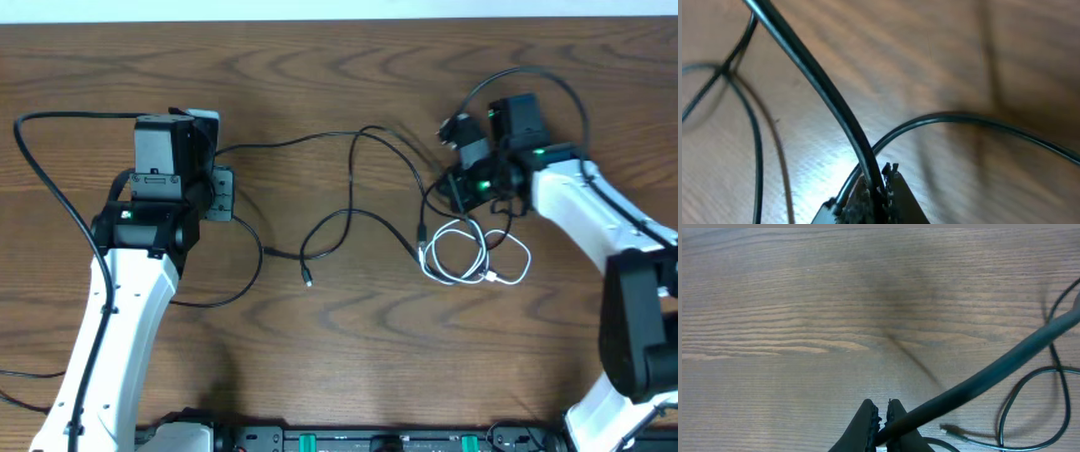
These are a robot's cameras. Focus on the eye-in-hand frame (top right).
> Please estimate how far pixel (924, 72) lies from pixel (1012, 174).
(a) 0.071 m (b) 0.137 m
(a) 0.071 m
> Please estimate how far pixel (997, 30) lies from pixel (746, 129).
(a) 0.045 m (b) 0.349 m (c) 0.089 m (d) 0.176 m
(d) 0.176 m
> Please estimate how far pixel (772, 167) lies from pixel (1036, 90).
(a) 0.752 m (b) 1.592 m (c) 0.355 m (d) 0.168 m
(d) 0.168 m
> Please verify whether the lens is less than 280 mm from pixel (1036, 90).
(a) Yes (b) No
(a) Yes
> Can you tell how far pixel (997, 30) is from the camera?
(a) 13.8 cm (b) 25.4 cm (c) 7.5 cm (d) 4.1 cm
(a) 13.8 cm
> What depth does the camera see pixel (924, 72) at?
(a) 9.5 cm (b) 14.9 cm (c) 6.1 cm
(b) 14.9 cm
